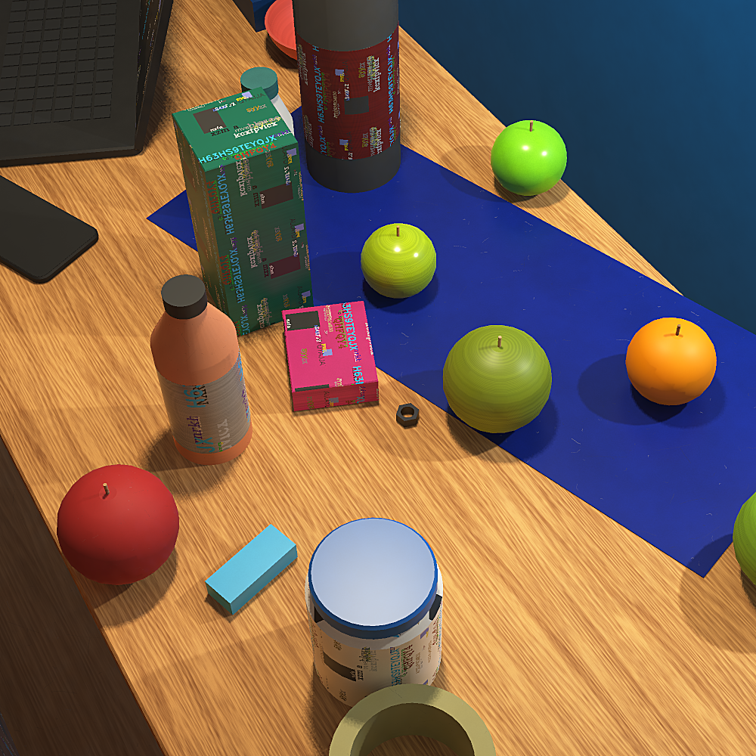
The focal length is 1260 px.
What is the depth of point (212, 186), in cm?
91.5
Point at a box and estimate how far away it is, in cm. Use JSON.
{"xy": [246, 207], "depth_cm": 94.4}
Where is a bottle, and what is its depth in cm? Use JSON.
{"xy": [200, 374], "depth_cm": 88.1}
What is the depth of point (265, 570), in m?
0.884
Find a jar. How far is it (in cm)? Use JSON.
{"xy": [373, 608], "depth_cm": 75.5}
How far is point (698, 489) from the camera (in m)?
0.936
